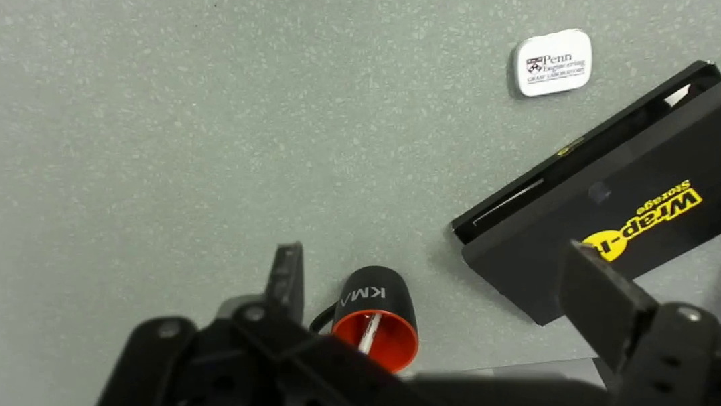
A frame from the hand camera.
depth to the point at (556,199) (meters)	0.450
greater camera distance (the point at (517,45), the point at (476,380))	point at (517,45)
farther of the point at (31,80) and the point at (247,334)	point at (31,80)
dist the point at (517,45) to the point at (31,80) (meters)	0.465
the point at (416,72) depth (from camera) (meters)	0.448
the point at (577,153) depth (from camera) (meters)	0.461
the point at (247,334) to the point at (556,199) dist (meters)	0.399
